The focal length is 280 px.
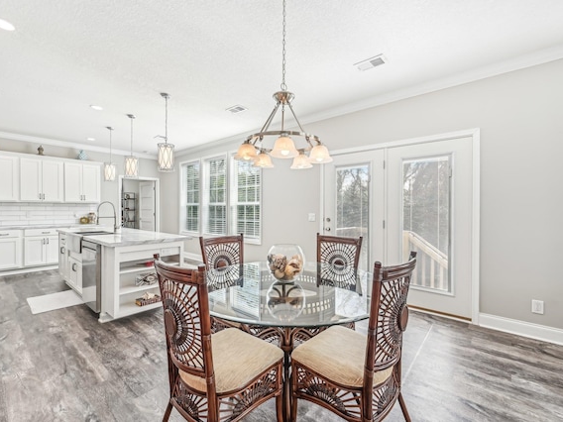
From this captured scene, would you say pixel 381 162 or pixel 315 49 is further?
pixel 381 162

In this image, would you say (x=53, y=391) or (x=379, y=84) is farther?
(x=379, y=84)

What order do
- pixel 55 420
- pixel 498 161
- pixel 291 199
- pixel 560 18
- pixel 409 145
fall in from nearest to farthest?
pixel 55 420 → pixel 560 18 → pixel 498 161 → pixel 409 145 → pixel 291 199

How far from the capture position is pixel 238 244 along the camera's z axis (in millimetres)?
2941

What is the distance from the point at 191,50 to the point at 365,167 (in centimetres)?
248

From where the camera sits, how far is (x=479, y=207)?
2.96 metres

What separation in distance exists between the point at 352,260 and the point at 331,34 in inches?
79.6

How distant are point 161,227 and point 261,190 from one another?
3.93 m

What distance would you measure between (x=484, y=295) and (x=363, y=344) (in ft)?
7.03

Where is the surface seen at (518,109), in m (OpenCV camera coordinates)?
(2.36, -1.01, 2.77)

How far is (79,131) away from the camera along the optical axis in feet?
17.5

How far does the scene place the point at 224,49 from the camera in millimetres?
2601

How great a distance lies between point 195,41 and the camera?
2480 millimetres

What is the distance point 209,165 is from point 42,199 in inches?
133

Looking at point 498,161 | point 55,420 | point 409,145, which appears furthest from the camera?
point 409,145

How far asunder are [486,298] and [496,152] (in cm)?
154

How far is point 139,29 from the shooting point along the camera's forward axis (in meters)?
2.33

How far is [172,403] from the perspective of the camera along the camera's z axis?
1426 millimetres

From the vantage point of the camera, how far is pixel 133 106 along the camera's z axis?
4026 mm

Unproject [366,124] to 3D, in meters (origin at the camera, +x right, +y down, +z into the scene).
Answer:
(1.15, -1.18, 3.80)

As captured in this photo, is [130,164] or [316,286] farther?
[130,164]

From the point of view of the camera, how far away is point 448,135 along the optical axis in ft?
10.3

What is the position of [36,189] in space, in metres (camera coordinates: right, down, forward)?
(-4.90, -0.43, 5.56)
